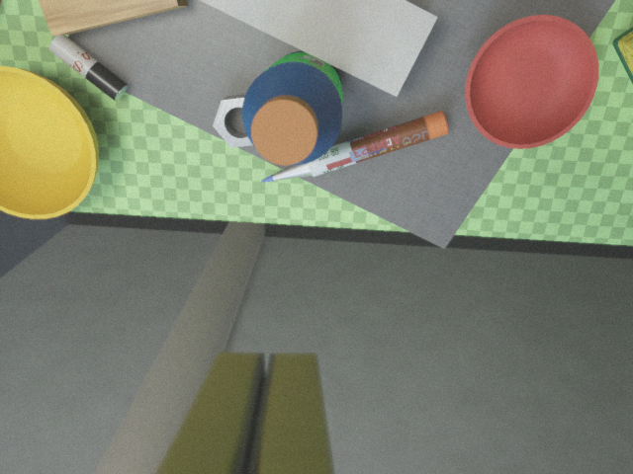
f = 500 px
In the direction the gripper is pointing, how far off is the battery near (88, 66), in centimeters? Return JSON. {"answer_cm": 27.0}
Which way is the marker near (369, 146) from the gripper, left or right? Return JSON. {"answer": "right"}
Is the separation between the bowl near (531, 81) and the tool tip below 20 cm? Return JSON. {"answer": false}
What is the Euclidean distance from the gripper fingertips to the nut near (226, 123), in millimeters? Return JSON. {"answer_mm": 276}
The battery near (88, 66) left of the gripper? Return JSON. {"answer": true}
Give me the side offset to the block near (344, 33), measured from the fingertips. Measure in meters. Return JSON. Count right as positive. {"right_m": 0.020}
